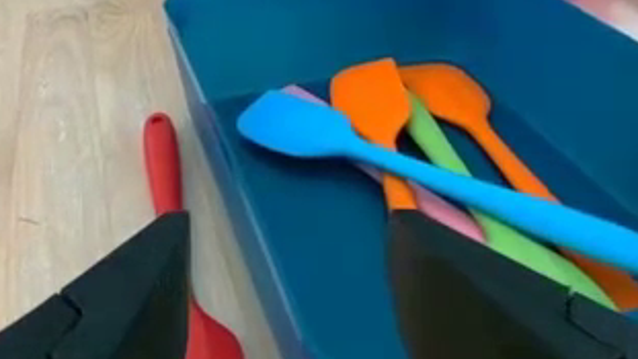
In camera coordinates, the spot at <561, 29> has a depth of 0.33 m.
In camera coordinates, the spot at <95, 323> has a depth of 0.07 m.
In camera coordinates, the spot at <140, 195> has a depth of 0.32 m.
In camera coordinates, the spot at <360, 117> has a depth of 0.34 m.
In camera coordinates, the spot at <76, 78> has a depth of 0.40 m.
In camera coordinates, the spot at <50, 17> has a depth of 0.48 m.
